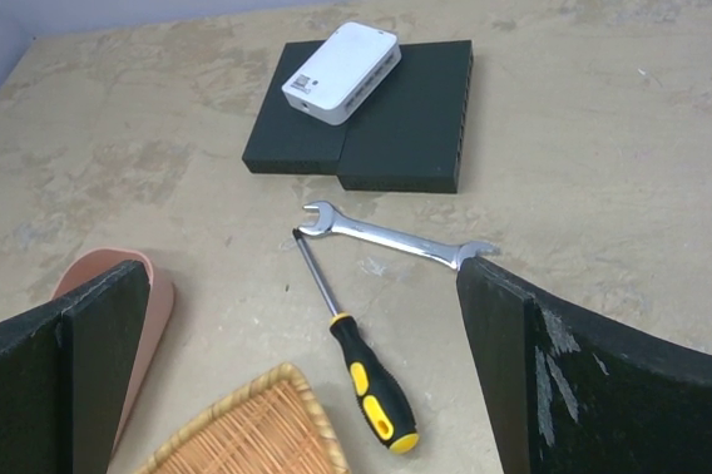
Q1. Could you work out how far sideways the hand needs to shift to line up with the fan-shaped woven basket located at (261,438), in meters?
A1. left 0.031

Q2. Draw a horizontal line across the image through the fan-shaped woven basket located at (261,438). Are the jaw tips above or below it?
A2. above

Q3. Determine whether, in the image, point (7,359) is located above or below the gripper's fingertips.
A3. below

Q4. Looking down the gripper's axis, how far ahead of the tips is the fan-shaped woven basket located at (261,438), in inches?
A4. 1.9

